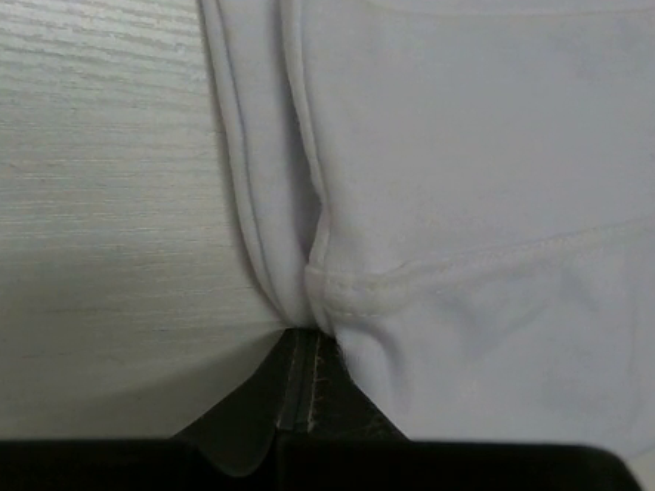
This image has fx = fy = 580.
Point column 296, row 306 — depth, in cm? Digits only.

14.6

Estimate how far from the lens point column 82, row 87 is. Use cm. Digits only.

12.3

Determine the distance from point column 61, row 104 to point column 475, row 96. Use cm. Digits only.

10.4

Tell me which of point column 475, row 96 and point column 648, row 434 sits nearer to the lens.

point column 475, row 96

Where along the depth axis is point column 61, row 104, counting from the camera, in cm? Digits only.

12.1

